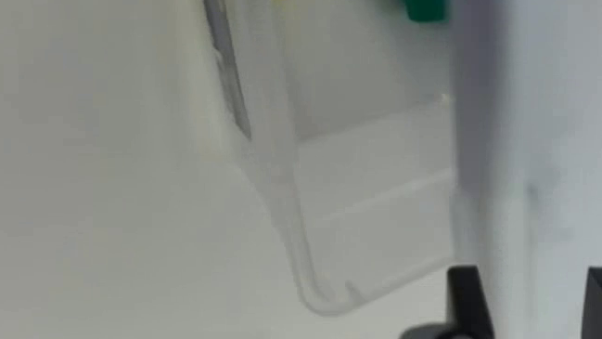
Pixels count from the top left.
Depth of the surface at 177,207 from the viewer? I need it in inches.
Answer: 13.5 inches or so.
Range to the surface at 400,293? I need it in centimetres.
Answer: Looks like 43.7 centimetres.
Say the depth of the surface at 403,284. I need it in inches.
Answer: 17.1 inches or so.
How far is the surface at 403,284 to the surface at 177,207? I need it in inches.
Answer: ~6.5 inches
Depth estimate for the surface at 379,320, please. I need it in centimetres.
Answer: Depth: 43.5 centimetres.
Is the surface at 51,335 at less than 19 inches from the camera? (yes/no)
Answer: Yes
